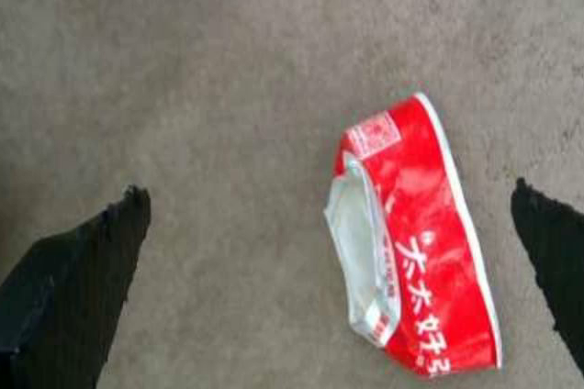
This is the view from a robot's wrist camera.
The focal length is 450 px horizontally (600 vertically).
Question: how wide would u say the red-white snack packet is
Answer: approximately 103 mm

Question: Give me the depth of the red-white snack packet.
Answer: approximately 333 mm

